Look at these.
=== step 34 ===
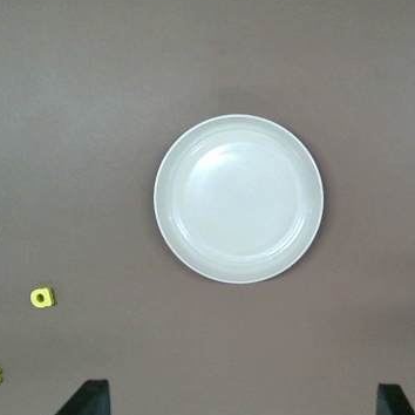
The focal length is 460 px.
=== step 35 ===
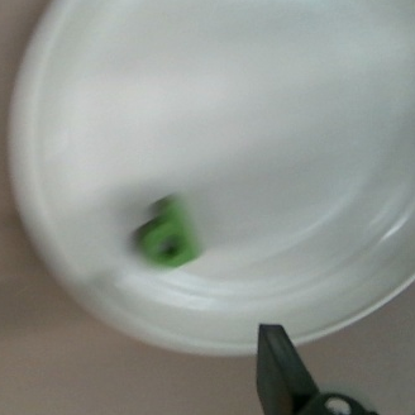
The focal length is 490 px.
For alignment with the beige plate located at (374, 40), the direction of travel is right.
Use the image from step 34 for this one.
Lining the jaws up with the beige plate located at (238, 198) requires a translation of 3.3 cm left and 5.0 cm up.
